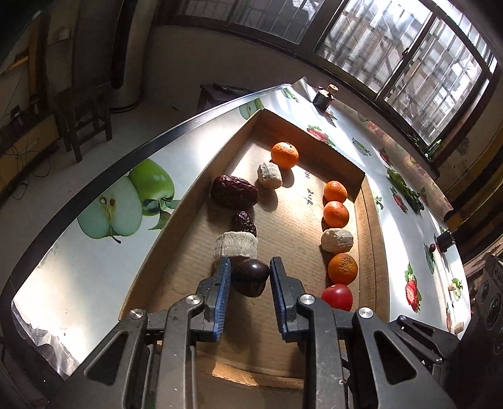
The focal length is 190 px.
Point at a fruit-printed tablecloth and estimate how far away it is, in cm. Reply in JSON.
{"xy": [104, 251], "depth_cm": 10.8}
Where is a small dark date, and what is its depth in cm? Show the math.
Position in the image: (243, 222)
Opposite edges: (231, 219), (254, 225)
Size in pixels = √((254 − 231)² + (225 − 219)²) = 24 px
True size ≈ 2.0 cm
Distance = focal length × true size ÷ size in pixels = 190 × 2.0 ÷ 24 = 15.8 cm
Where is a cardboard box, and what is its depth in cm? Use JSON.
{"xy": [314, 147], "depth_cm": 27.3}
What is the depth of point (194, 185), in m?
0.14
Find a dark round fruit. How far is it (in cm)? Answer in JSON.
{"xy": [251, 278], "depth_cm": 10.9}
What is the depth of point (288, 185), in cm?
22.8
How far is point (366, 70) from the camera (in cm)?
89.5
